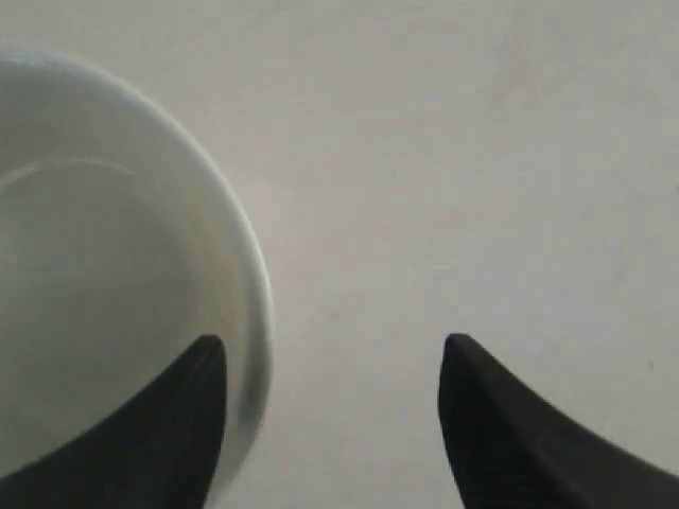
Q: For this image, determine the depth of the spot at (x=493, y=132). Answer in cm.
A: 17 centimetres.
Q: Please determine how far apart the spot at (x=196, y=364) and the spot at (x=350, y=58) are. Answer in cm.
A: About 11 centimetres.
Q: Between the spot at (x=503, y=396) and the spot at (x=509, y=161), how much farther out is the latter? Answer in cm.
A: The spot at (x=509, y=161) is 8 centimetres farther back.
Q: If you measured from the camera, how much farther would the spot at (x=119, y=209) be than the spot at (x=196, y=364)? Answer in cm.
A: The spot at (x=119, y=209) is farther by 7 centimetres.
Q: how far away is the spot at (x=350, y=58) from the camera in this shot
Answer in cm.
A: That's 17 centimetres.
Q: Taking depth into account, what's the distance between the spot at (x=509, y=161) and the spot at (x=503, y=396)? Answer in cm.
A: roughly 10 centimetres
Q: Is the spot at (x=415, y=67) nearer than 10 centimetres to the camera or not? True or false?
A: False.
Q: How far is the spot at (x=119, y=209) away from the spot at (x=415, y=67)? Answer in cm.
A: It comes to 10 centimetres.
